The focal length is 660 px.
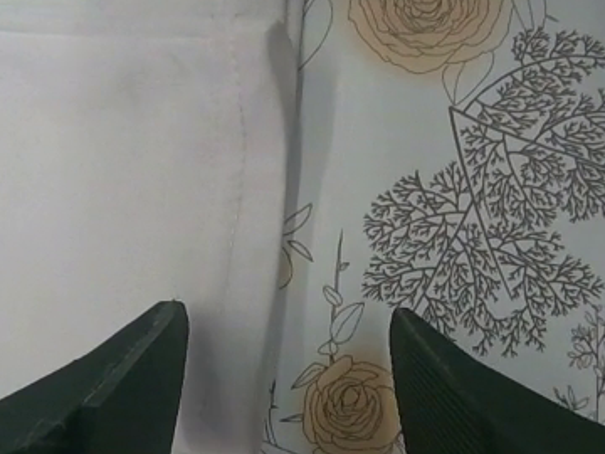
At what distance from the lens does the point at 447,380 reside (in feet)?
0.318

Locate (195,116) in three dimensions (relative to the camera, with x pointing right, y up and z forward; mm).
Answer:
(-27, 28, 166)

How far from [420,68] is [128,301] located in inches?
3.71

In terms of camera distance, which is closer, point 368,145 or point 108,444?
point 108,444

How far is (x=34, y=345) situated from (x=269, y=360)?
6.1 centimetres

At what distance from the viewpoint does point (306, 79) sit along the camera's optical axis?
16.5 cm

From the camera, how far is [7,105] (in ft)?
0.549

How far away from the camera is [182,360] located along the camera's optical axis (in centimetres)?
14.7

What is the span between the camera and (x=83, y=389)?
92mm

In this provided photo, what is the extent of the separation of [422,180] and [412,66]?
28mm

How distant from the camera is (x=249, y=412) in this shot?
6.60 inches

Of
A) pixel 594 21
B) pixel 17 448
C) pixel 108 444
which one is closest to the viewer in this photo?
pixel 17 448

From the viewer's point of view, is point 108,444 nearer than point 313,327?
Yes

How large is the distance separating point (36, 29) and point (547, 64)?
0.128m

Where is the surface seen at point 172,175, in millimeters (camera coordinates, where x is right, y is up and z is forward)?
(-33, 13, 167)

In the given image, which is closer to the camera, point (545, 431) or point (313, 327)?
point (545, 431)

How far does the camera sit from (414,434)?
0.118 meters

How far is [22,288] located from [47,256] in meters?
0.011

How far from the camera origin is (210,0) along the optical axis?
0.165m

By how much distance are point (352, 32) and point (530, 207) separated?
62 mm

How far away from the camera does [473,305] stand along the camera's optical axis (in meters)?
0.165

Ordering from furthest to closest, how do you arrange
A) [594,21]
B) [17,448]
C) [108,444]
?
[594,21]
[108,444]
[17,448]

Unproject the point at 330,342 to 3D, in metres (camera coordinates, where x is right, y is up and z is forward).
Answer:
(0.007, -0.029, 0.166)
